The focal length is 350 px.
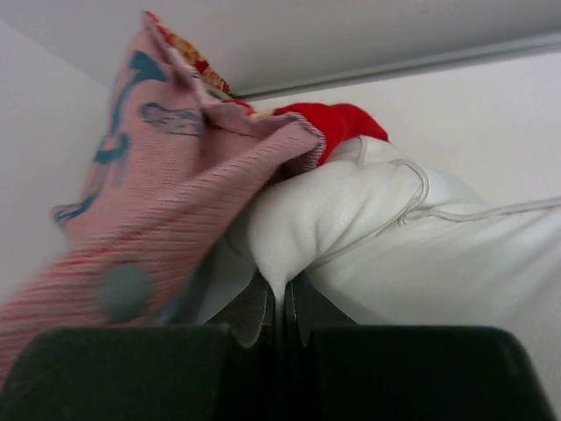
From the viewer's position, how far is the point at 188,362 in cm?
3.1

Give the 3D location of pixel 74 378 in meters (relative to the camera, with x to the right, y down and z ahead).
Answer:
(-0.019, 0.015, 0.030)

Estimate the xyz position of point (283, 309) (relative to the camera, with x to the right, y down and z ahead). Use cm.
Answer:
(0.0, 2.6, 9.2)

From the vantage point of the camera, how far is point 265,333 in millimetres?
74

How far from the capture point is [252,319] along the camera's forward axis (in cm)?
8.1

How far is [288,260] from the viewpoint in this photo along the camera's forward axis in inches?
4.83

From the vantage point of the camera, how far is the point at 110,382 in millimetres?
30

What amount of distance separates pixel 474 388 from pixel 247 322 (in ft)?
0.186

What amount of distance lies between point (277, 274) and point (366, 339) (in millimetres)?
88

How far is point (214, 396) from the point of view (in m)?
0.031

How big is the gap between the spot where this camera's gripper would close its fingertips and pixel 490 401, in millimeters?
122

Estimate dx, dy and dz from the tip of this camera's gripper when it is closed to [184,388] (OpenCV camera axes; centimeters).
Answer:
(-0.7, -0.8, -11.9)

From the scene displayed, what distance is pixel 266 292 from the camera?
102 millimetres

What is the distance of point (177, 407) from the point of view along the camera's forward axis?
2.8 cm

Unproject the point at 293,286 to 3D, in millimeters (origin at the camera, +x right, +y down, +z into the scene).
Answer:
(3, 23, 107)

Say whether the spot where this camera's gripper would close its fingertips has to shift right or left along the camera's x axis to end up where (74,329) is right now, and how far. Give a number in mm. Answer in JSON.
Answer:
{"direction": "left", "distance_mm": 18}

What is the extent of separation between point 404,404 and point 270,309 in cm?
6.4

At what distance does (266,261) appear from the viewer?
0.118 meters

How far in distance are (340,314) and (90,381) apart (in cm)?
6.4
